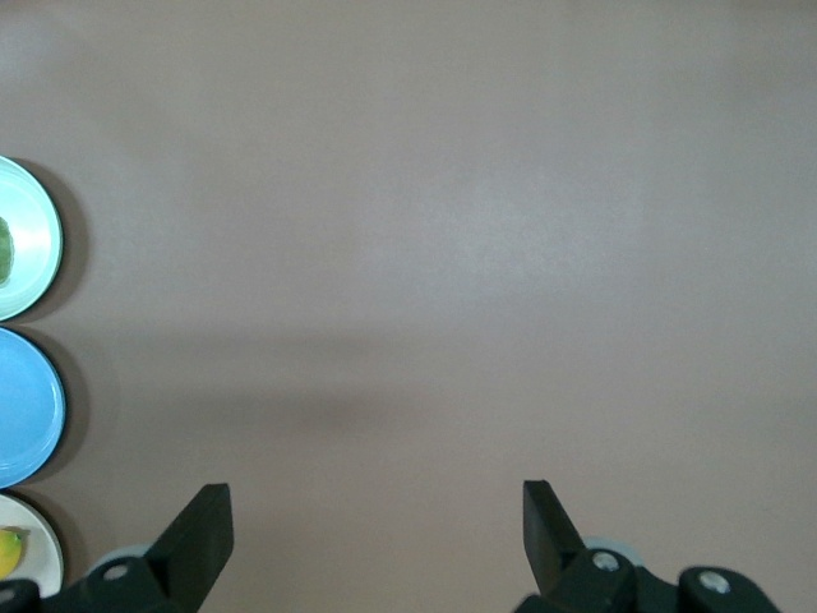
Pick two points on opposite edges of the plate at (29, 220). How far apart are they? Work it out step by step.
Actual size ≈ 15.0 cm
Opposite edges: (31, 175), (31, 304)
Size in the image = 304 - 175 = 129 px
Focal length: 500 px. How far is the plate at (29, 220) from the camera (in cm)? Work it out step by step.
Depth = focal length × actual size / size in the image = 500 × 15.0 / 129 = 58.1 cm
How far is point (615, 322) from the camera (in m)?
0.58
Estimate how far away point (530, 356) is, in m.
0.59
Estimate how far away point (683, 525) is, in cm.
59.5
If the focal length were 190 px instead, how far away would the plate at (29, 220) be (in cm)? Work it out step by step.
Depth = focal length × actual size / size in the image = 190 × 15.0 / 129 = 22.1 cm
